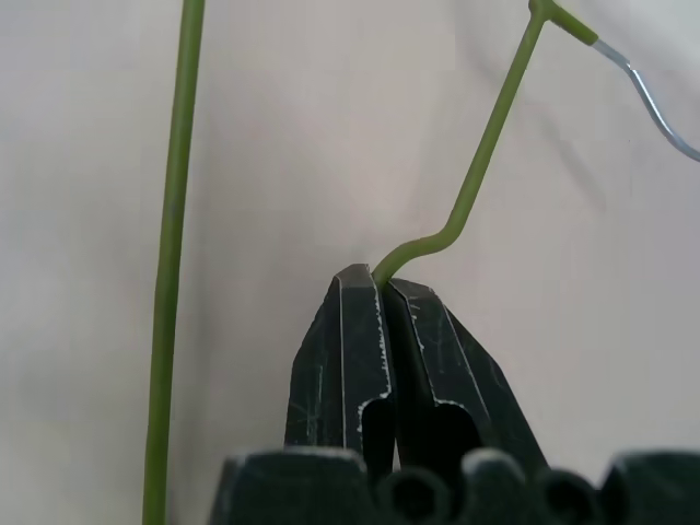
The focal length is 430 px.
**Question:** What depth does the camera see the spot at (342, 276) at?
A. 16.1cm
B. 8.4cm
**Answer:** B. 8.4cm

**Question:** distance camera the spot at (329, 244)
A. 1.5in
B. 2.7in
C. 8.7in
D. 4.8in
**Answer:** D. 4.8in

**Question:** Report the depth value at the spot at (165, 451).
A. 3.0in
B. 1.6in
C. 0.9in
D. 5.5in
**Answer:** A. 3.0in

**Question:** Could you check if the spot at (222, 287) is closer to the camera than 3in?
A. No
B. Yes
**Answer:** A. No

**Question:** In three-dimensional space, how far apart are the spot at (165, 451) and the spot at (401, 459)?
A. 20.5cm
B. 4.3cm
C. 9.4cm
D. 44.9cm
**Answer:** B. 4.3cm

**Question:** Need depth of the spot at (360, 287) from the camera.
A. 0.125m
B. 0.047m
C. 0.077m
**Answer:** C. 0.077m

